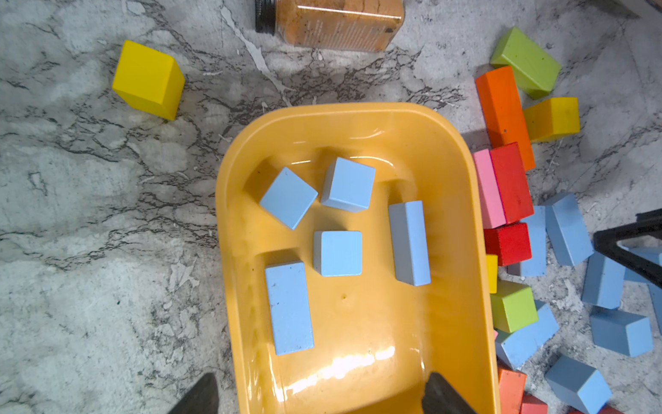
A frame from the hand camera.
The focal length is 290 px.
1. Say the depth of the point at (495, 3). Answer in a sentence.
The camera is 28.3 cm from the point at (495, 3).
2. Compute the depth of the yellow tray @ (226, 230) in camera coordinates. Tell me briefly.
14.8 cm from the camera.
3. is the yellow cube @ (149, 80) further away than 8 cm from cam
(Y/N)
Y
